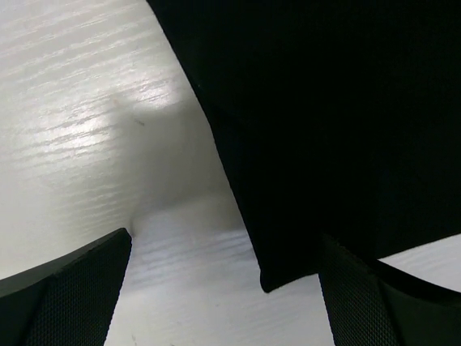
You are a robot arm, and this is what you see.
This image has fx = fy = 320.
The arm's lateral step to align the jaws with the garment at <347, 108> is 55 millimeters right.
The along-axis distance from the fingertips to the garment at <347, 108> works out to 35 millimeters.
